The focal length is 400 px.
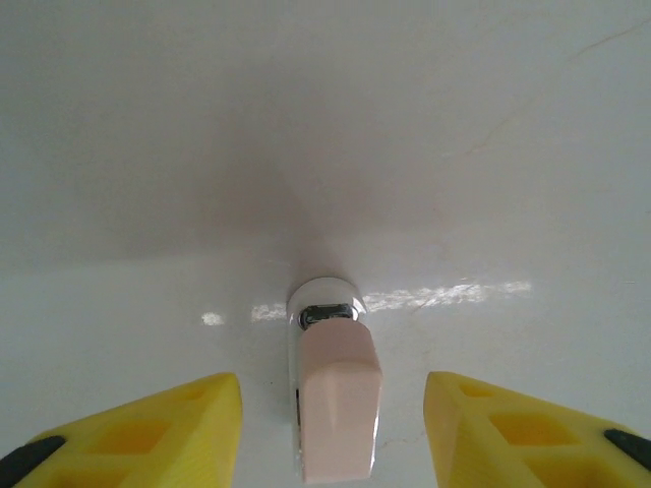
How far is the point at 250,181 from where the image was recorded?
12.3 cm

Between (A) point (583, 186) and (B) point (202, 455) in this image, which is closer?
(B) point (202, 455)

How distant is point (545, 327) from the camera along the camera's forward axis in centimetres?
15.4

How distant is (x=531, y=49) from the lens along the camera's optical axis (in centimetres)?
12.0

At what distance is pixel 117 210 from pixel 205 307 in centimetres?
4.1

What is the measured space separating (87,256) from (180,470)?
0.088 meters

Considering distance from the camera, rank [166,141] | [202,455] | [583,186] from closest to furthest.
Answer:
[202,455] → [166,141] → [583,186]

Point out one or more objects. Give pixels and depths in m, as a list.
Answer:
- staples [335, 412]: 0.105 m

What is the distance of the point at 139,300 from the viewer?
5.14 inches

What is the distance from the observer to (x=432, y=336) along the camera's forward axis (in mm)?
149

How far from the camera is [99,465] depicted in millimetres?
58

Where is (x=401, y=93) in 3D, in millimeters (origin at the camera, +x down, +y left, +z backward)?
(-45, -23, -119)

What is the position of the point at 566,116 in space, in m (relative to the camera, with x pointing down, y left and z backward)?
(-0.041, -0.077, -0.128)

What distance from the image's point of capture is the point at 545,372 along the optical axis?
0.161 meters

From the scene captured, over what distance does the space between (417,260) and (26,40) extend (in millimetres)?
129

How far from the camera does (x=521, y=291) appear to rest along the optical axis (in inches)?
5.78

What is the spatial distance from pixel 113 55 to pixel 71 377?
106 millimetres

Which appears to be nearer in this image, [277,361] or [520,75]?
[520,75]
